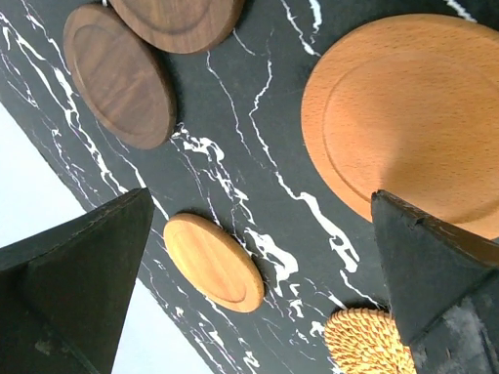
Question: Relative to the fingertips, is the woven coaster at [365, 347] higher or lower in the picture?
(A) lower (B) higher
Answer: (A)

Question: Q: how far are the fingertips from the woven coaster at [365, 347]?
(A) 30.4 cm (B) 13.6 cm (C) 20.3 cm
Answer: (B)

